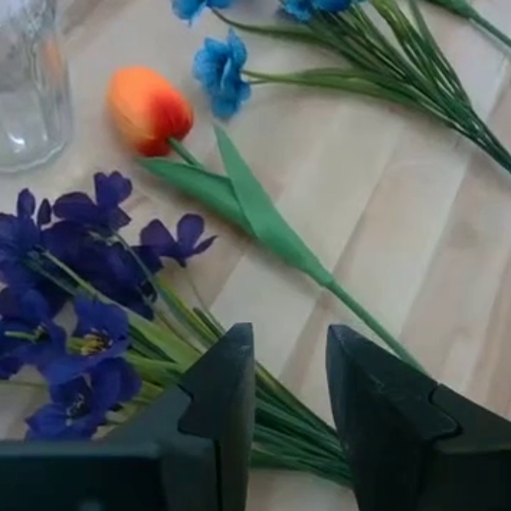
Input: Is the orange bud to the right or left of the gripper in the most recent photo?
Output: Left
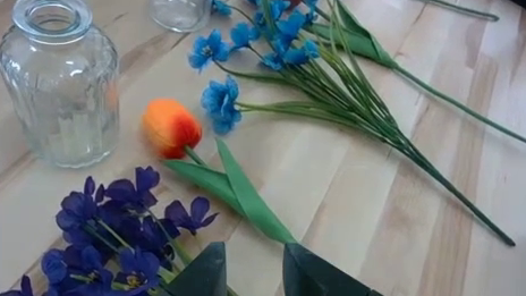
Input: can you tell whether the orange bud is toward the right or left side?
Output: Left
